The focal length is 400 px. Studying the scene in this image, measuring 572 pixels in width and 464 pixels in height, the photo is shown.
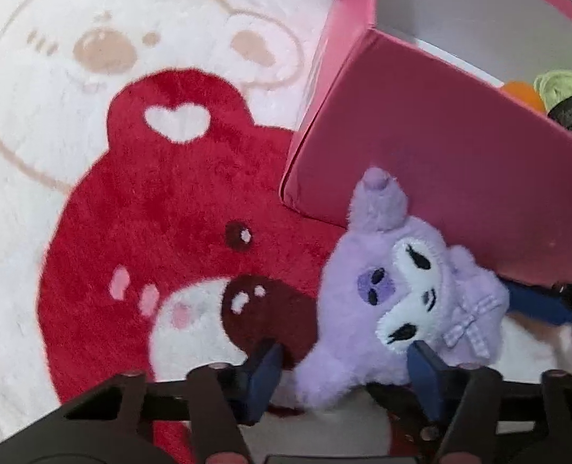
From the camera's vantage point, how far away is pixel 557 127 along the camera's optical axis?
10.8cm

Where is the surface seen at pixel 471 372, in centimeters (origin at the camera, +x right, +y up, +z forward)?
(4.7, -3.6, 8.9)

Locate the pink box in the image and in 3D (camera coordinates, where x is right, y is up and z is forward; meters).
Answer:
(470, 182), at (0.071, 0.020, 0.144)

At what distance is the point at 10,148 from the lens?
17.2 centimetres

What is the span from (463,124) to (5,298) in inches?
7.59

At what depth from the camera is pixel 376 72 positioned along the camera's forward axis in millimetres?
110

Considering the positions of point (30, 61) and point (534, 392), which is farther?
point (30, 61)

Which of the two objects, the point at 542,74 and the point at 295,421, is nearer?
the point at 295,421

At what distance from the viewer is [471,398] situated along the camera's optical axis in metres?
0.076

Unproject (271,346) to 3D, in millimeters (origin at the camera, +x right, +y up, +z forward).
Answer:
(-6, -39, 132)

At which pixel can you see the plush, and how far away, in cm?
(407, 298), 15.1 cm

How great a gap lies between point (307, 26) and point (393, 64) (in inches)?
7.33

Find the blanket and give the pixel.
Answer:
(15, 191)

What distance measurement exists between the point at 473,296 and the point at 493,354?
31 millimetres

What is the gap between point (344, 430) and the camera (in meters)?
0.153

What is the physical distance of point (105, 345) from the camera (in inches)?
5.67

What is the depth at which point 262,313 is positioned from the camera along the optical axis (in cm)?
16.8

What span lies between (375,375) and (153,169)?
0.138 metres

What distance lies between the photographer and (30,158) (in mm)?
173

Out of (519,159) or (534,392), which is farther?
(519,159)

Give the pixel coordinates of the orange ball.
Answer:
[521, 92]
